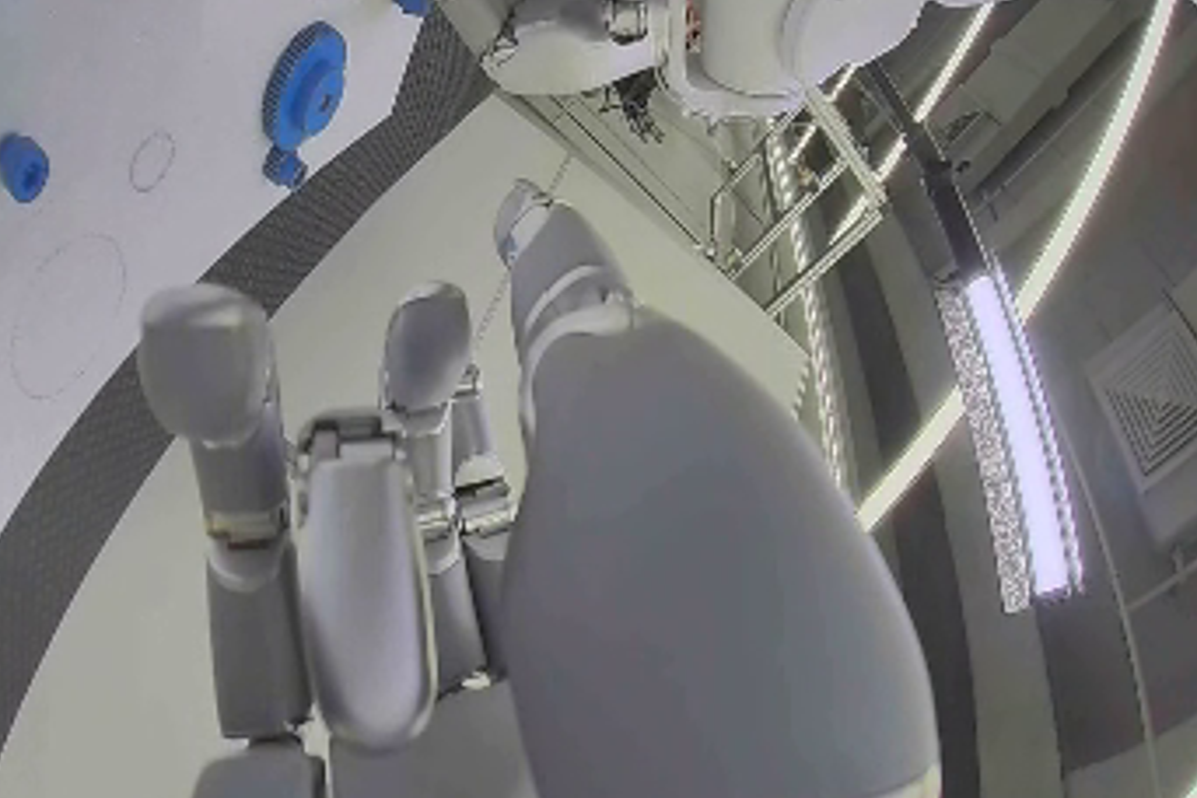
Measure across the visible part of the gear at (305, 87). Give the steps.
Real size ≈ 6.1 cm
Endpoints: (281, 150), (329, 29)
Apparent size = √((329 − 281)² + (150 − 29)²) = 130 px
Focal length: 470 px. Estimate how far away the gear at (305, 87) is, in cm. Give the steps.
Distance from the camera = focal length × real size / apparent size = 470 × 6.1 / 130 = 22.1 cm
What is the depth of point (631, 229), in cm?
121.7
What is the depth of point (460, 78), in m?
0.538
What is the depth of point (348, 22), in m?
0.237
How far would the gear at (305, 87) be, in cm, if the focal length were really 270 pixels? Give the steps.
Distance from the camera = focal length × real size / apparent size = 270 × 6.1 / 130 = 12.7 cm
